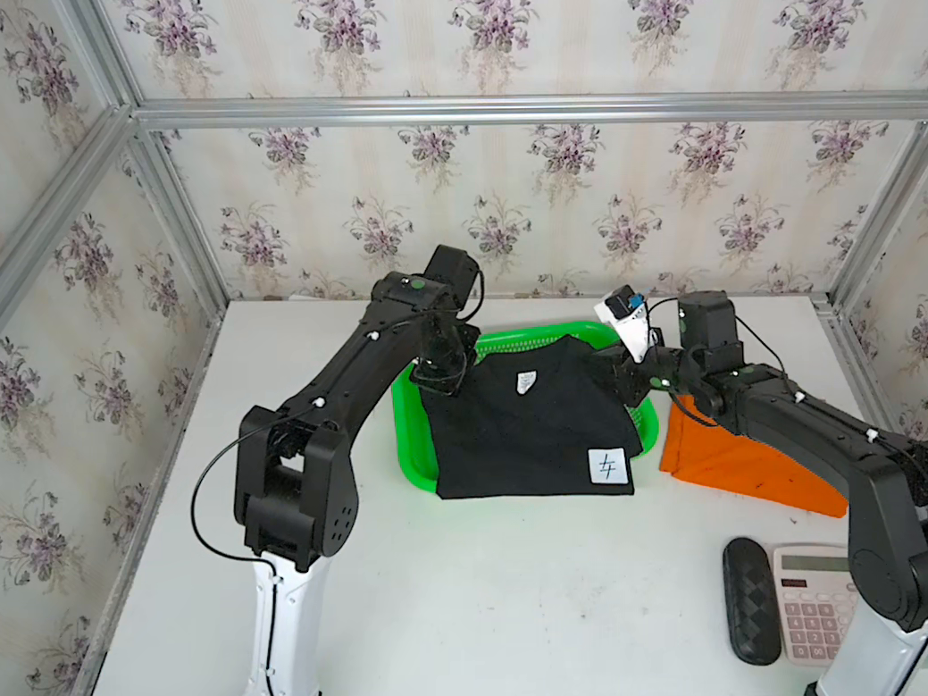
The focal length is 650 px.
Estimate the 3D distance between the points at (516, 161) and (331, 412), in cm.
64.8
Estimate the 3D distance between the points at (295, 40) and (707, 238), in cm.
74.9
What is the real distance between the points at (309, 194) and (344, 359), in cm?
60.0
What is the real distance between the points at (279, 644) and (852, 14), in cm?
105.0
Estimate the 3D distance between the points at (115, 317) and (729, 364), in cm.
86.2
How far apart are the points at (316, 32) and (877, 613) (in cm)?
95.0
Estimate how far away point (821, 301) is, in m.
1.254
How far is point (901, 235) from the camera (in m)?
1.107
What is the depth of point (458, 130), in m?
1.037
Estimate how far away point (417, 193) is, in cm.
111.2
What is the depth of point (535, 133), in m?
1.036
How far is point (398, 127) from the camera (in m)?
1.027
